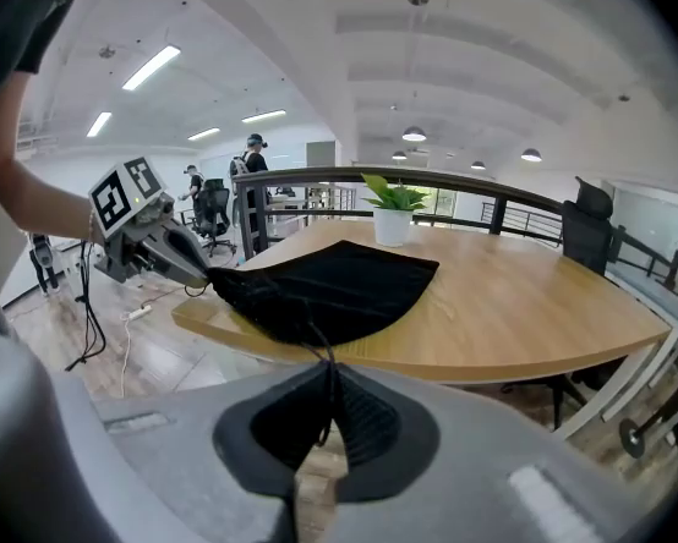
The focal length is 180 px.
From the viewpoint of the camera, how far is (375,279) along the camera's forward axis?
287 mm

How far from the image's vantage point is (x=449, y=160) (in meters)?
5.39

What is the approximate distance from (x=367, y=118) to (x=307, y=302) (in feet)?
19.83

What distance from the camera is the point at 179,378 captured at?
812mm

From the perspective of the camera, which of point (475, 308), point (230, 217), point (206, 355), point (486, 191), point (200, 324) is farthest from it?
point (230, 217)

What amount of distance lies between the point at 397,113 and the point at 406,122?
1.534 ft

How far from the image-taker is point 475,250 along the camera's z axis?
502 mm

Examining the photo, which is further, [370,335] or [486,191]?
[486,191]

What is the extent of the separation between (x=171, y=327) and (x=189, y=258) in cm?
161.2

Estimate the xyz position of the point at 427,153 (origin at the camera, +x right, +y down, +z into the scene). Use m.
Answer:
(3.049, -3.987, 5.393)

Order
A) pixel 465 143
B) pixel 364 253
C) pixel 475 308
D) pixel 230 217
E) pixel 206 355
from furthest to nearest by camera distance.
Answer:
1. pixel 465 143
2. pixel 230 217
3. pixel 206 355
4. pixel 364 253
5. pixel 475 308

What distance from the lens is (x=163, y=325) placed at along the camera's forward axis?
1.18m

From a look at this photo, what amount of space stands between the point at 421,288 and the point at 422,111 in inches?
238.78

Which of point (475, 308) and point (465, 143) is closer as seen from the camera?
point (475, 308)

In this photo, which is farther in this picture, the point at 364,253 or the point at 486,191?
the point at 486,191

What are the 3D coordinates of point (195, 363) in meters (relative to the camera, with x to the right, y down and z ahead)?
(-0.924, 0.605, 0.934)

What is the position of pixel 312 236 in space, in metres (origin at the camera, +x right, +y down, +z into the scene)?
(-0.081, -0.109, 0.566)

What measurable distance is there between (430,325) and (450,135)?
6865mm

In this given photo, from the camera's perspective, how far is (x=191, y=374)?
0.86 metres

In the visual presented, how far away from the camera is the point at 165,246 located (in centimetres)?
18.5

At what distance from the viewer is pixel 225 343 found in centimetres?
19.3

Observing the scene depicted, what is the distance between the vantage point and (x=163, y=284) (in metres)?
1.79

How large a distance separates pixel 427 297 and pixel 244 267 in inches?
13.04
